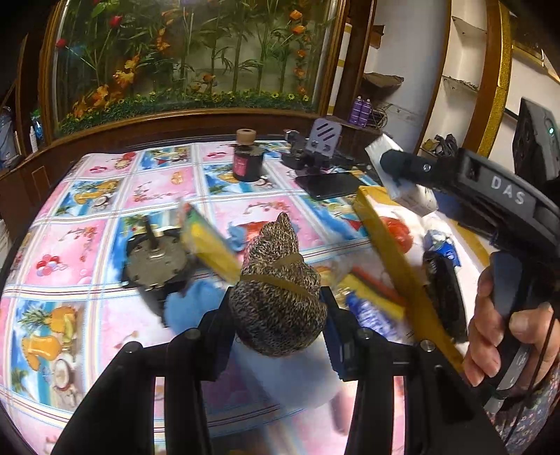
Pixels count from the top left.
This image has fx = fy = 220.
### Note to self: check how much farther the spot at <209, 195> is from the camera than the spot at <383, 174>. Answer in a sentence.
My estimate is 196 mm.

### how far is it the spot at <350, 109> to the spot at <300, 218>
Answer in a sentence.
The distance is about 1435 mm.

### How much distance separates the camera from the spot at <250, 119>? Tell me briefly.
Close to 1143 mm.

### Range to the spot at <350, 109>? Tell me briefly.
1324 mm.

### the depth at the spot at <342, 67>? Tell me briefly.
Approximately 1206 mm.

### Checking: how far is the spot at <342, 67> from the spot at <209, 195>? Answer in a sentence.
It comes to 1601 mm.

